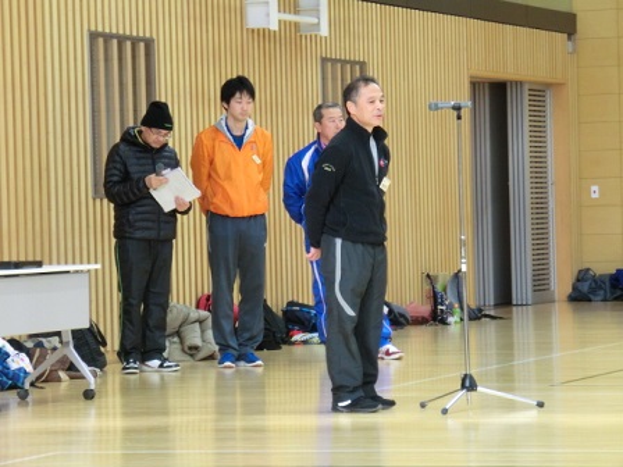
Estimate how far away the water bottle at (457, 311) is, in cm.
3034.6
